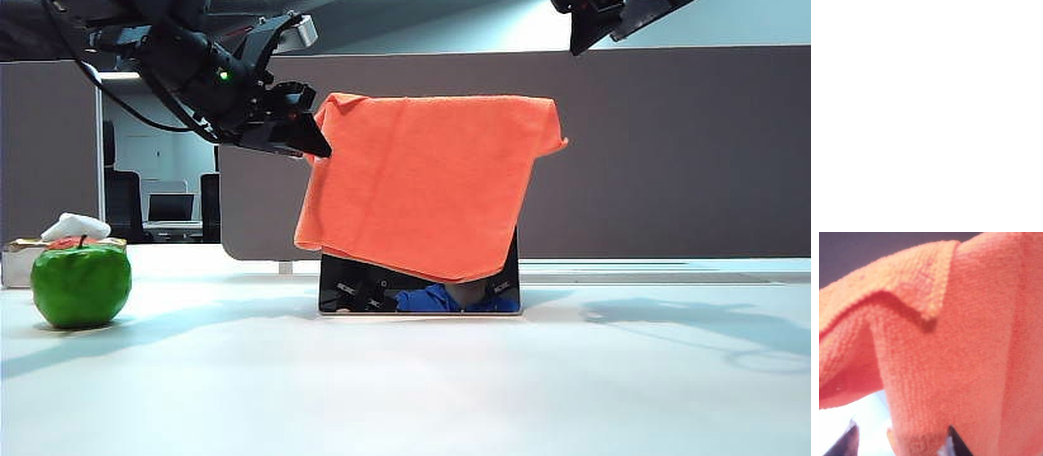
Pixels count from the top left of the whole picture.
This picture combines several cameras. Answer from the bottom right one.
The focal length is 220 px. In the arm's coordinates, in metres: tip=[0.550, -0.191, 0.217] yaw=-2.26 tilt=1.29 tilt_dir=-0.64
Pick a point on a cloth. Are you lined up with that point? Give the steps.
Cloth: at (957, 351)
Spot straight below the gripper: (901, 434)
Gap right in the picture ≈ 0.027 m
Gap up in the picture ≈ 0.025 m
Picture right, in the arm's axes = (cos(yaw), sin(yaw)) = (cos(-2.26), sin(-2.26)) = (-0.636, -0.772)
Picture up, in the arm's axes = (-sin(yaw), cos(yaw)) = (0.772, -0.636)
Move = gap right * picture right + gap up * picture up = 0.027 * (-0.636, -0.772) + 0.025 * (0.772, -0.636) = (0.002, -0.037) m
New position = tip + move = (0.550, -0.191) + (0.002, -0.037) = (0.552, -0.228) m
Distance to move = sqrt(0.002^2 + (-0.037)^2) = 0.037 m
Lined up (within 0.02 m)? 0.037 >= 0.02, so no
